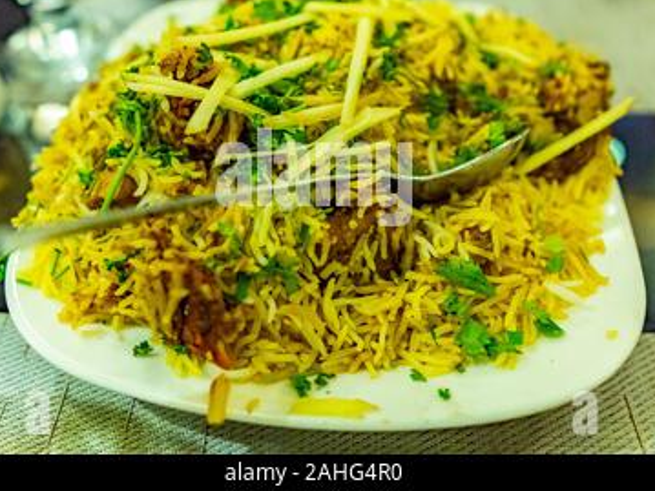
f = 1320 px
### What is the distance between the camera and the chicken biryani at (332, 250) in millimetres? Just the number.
517

